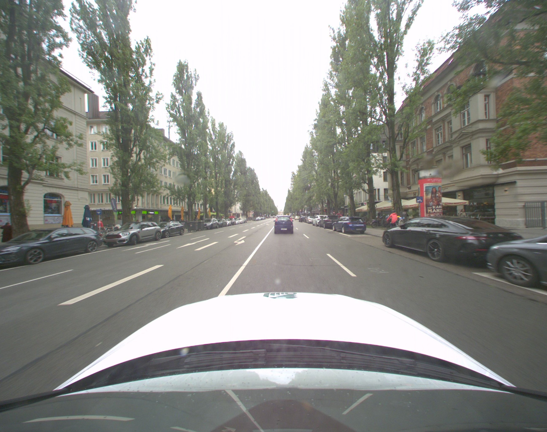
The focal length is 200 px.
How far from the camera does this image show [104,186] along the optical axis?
3356 centimetres

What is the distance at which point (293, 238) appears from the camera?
535 inches

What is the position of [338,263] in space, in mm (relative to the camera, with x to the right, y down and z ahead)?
(1890, 1500, 6315)

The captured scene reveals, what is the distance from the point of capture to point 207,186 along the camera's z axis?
39.2m

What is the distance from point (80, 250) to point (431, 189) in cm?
2164

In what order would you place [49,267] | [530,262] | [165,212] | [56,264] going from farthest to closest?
[165,212], [56,264], [49,267], [530,262]

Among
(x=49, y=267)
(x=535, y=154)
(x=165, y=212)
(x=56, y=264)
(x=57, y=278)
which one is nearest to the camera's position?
(x=57, y=278)

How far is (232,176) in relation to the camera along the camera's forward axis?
57.3 m

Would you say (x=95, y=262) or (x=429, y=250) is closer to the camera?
(x=429, y=250)

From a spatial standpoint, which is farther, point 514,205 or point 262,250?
point 514,205

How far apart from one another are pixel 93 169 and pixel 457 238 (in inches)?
1798

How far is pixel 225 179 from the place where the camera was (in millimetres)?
56019

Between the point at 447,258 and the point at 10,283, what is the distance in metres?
12.6

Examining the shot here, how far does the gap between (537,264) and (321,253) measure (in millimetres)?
5362

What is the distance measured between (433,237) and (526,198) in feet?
51.2

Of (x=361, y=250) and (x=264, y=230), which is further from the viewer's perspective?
(x=264, y=230)

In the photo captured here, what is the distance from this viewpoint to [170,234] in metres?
18.8

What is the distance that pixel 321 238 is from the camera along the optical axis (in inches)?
540

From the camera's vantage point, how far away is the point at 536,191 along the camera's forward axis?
15.0 metres

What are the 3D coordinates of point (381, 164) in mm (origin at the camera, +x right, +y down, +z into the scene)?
(8708, -4129, 17086)

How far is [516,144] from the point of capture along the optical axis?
6.63 m

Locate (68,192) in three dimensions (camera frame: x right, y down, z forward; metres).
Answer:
(-23.13, -2.40, 22.71)

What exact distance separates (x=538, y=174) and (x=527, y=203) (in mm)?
2268
